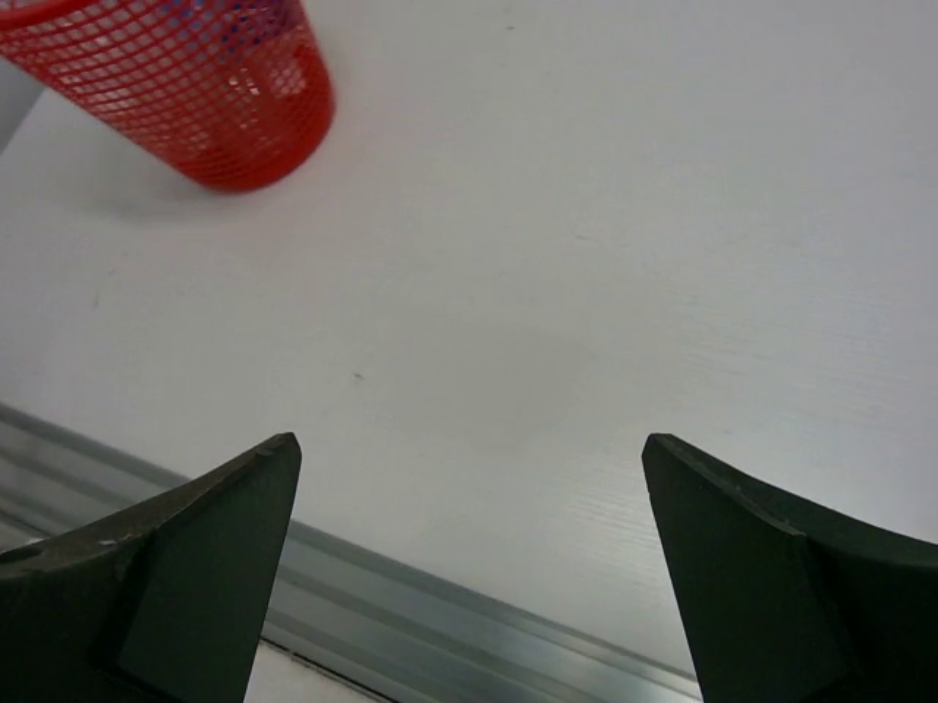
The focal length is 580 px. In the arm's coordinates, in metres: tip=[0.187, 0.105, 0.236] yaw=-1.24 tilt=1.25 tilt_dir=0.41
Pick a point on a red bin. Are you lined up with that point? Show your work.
Red bin: pixel (216, 84)
Going straight down, the gripper lands at: (564, 536)
Error right in the image ≈ -0.234 m
Error up in the image ≈ 0.336 m
Image right, in the arm's axes = (cos(yaw), sin(yaw)) = (cos(-1.24), sin(-1.24)) = (0.325, -0.946)
Image up, in the arm's axes = (-sin(yaw), cos(yaw)) = (0.946, 0.325)
Move = error right · image right + error up · image up = -0.234 · (0.325, -0.946) + 0.336 · (0.946, 0.325) = (0.242, 0.331) m
Goal = tip + move = (0.187, 0.105) + (0.242, 0.331) = (0.429, 0.436) m
Length of the move = √(0.242² + 0.331²) = 0.410 m
Lined up (within 0.02 m)? 0.410 ≥ 0.02, so no
